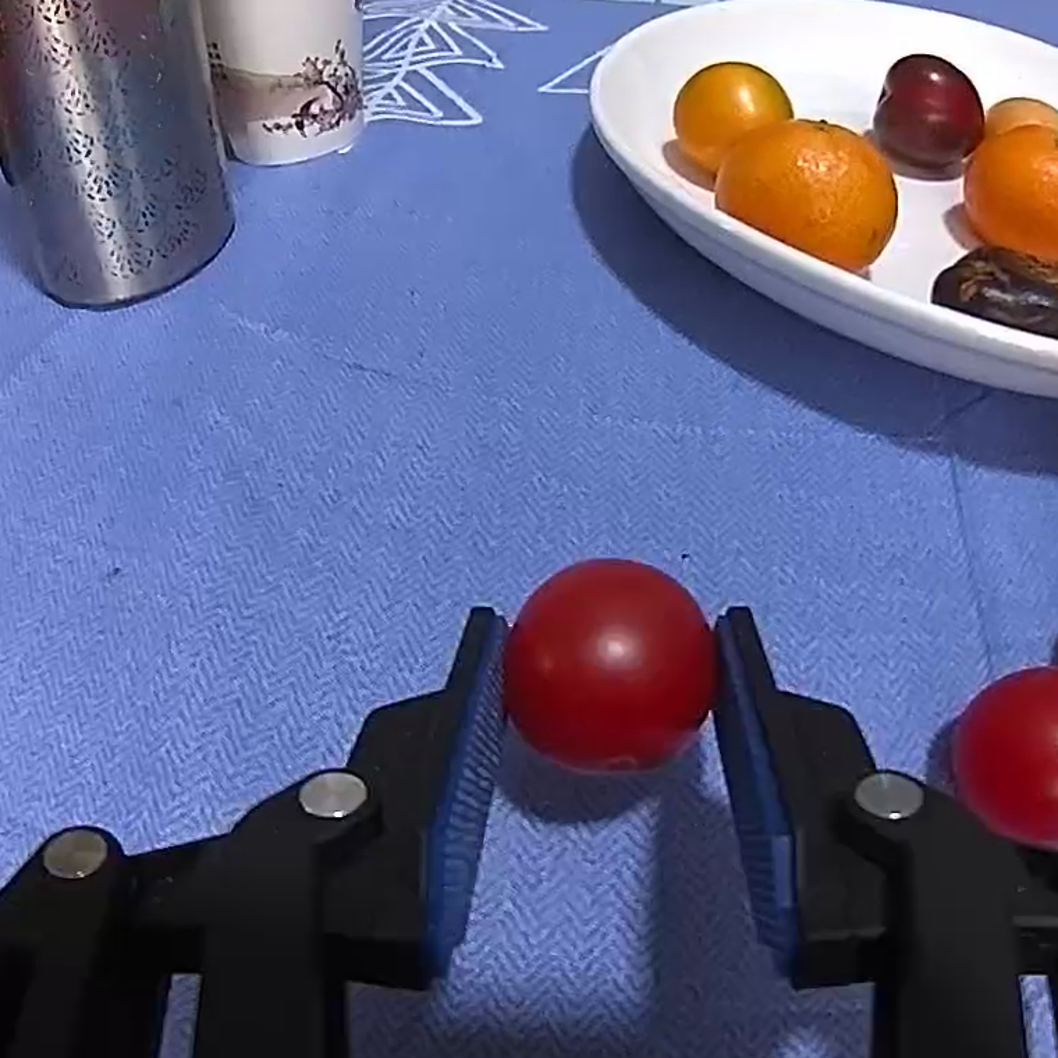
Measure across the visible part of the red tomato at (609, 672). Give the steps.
Physical size ≈ 2.9 cm
Edges: (609, 560), (609, 769)
Size in pixels = 769 - 560 = 209 px
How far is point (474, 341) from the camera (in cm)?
21.6
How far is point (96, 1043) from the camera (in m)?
0.046
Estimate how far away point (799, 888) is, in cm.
6.9
